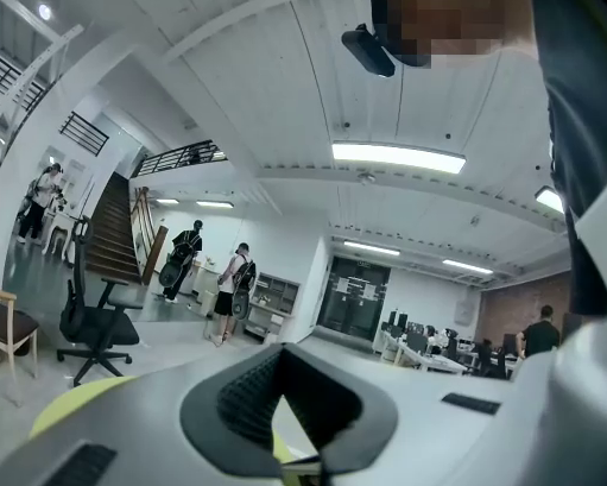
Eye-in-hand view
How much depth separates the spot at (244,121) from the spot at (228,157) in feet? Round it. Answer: 1
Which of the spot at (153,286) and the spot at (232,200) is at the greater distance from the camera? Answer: spot at (232,200)
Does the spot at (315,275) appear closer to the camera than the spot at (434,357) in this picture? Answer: No.
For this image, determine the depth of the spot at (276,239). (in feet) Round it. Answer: 12
